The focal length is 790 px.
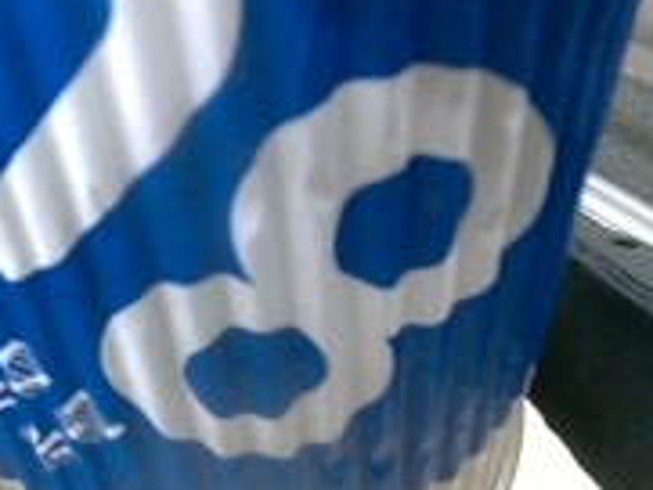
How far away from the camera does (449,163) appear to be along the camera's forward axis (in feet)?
0.181

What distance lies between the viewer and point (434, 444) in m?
0.073

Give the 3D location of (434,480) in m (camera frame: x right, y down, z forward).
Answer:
(0.009, 0.021, 0.076)

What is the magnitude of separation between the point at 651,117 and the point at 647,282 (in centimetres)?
165.4

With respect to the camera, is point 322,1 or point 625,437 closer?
point 322,1

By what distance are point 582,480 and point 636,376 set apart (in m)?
0.364

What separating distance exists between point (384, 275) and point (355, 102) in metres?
0.014

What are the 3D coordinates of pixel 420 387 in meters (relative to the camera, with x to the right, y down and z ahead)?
(0.007, 0.011, 0.067)

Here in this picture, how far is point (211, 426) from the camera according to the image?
2.45 inches

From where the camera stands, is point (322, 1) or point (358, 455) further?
point (358, 455)

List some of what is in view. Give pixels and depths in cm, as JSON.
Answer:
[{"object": "top cup", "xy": [239, 196], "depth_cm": 5.1}]

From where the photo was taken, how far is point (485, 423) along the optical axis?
0.251 feet

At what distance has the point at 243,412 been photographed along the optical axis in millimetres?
62

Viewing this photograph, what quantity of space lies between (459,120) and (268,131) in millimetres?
13

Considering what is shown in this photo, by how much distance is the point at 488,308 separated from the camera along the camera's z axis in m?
0.066

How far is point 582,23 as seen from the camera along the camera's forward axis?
5.5cm

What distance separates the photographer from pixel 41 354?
58mm
